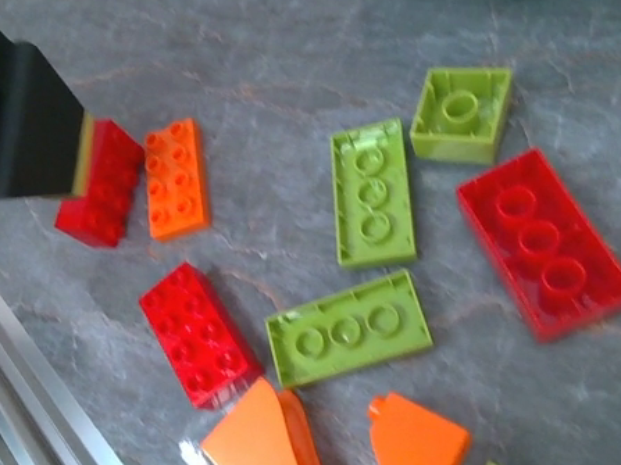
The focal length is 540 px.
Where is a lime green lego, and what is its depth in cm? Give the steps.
Pixel: (457, 125)
Endpoints: (454, 161), (465, 69)
Size in pixels = sqrt((465 - 454)**2 + (161 - 69)**2) = 93 px
Real size ~ 3.7 cm
Distance from the camera = focal length * real size / size in pixels = 540 * 3.7 / 93 = 21.5 cm
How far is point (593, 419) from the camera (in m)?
0.19
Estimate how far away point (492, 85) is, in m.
0.22
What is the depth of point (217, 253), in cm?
27.6
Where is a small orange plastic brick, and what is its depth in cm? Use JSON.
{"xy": [421, 447], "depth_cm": 18.1}
